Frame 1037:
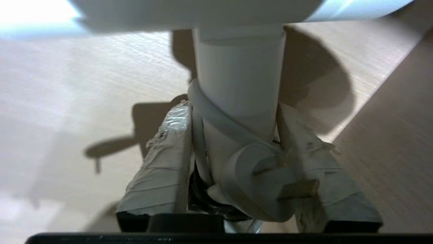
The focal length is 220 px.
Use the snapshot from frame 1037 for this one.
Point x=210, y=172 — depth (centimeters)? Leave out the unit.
10.1

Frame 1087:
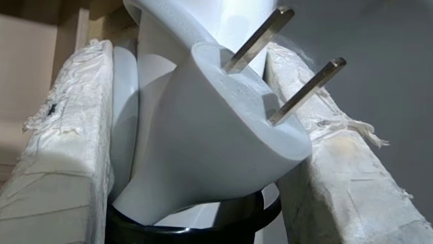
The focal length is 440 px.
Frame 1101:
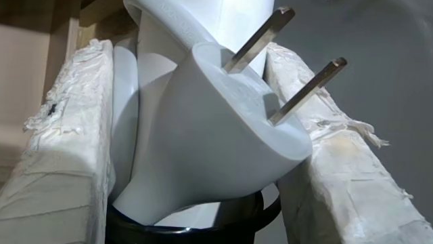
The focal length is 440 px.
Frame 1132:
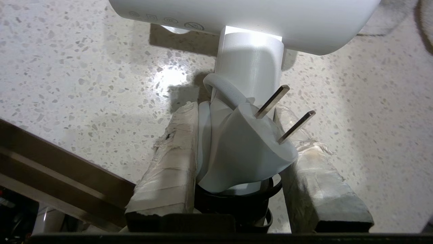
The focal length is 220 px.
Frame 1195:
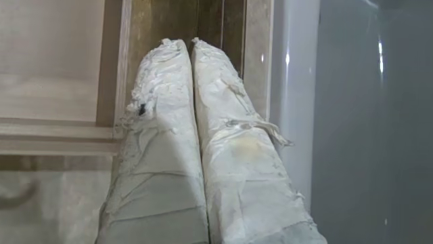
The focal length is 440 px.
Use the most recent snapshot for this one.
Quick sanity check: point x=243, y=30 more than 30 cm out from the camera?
Yes.

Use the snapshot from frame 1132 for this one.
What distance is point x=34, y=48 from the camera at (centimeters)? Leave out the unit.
15.9

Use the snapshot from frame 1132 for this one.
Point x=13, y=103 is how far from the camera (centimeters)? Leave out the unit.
16.1

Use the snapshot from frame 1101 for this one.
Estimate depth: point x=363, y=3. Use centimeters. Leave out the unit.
94.8

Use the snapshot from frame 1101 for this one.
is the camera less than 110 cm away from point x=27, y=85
Yes.

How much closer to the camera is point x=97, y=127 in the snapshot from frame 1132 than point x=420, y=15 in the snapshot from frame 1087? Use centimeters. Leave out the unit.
77.2

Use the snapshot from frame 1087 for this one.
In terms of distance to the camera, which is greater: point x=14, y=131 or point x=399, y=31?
point x=399, y=31

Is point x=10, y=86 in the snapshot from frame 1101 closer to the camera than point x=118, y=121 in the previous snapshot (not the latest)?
No.

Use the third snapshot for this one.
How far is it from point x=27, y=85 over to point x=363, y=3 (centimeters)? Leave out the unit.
70.7

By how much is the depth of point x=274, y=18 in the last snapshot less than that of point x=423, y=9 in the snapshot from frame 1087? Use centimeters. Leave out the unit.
30.4

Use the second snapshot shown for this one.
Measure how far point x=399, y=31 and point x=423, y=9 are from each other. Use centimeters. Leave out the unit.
6.3

